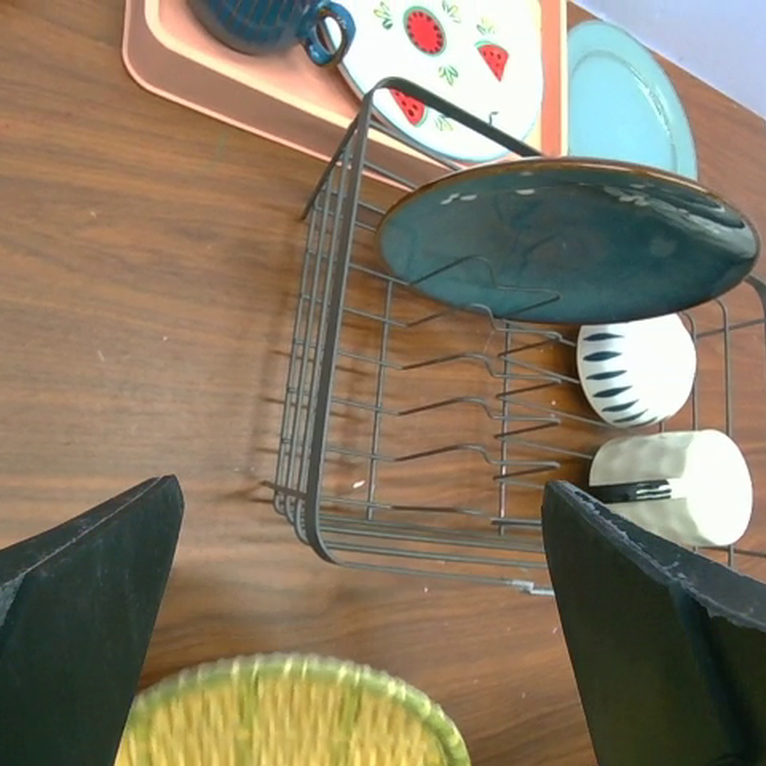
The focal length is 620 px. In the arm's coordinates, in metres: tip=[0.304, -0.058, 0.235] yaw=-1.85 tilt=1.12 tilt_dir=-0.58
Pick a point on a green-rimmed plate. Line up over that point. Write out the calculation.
Green-rimmed plate: at (264, 709)
Spot straight below the gripper: (152, 501)
Error right in the picture ≈ 0.036 m
Error up in the picture ≈ -0.090 m
Picture right, in the arm's axes = (cos(yaw), sin(yaw)) = (cos(-1.85), sin(-1.85)) = (-0.276, -0.961)
Picture up, in the arm's axes = (-sin(yaw), cos(yaw)) = (0.961, -0.276)
Move = error right × picture right + error up × picture up = 0.036 × (-0.276, -0.961) + (-0.090) × (0.961, -0.276) = (-0.096, -0.010) m
Goal = tip + move = (0.304, -0.058) + (-0.096, -0.010) = (0.208, -0.068) m
Distance to move = √((-0.096)² + (-0.010)²) = 0.097 m
Already lined up (within 0.02 m)? 0.097 ≥ 0.02, so no
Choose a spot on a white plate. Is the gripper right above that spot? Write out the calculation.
White plate: at (473, 51)
Spot straight below the gripper: (152, 501)
Error right in the picture ≈ 0.204 m
Error up in the picture ≈ 0.346 m
Picture right, in the arm's axes = (cos(yaw), sin(yaw)) = (cos(-1.85), sin(-1.85)) = (-0.276, -0.961)
Picture up, in the arm's axes = (-sin(yaw), cos(yaw)) = (0.961, -0.276)
Move = error right × picture right + error up × picture up = 0.204 × (-0.276, -0.961) + 0.346 × (0.961, -0.276) = (0.276, -0.292) m
Goal = tip + move = (0.304, -0.058) + (0.276, -0.292) = (0.580, -0.350) m
Distance to move = √(0.276² + (-0.292)²) = 0.402 m
Lined up (within 0.02 m)? 0.402 ≥ 0.02, so no
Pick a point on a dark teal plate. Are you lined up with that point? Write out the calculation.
Dark teal plate: at (572, 240)
Spot straight below the gripper: (152, 501)
Error right in the picture ≈ 0.176 m
Error up in the picture ≈ 0.140 m
Picture right, in the arm's axes = (cos(yaw), sin(yaw)) = (cos(-1.85), sin(-1.85)) = (-0.276, -0.961)
Picture up, in the arm's axes = (-sin(yaw), cos(yaw)) = (0.961, -0.276)
Move = error right × picture right + error up × picture up = 0.176 × (-0.276, -0.961) + 0.140 × (0.961, -0.276) = (0.086, -0.208) m
Goal = tip + move = (0.304, -0.058) + (0.086, -0.208) = (0.390, -0.266) m
Distance to move = √(0.086² + (-0.208)²) = 0.225 m
Lined up (within 0.02 m)? 0.225 ≥ 0.02, so no
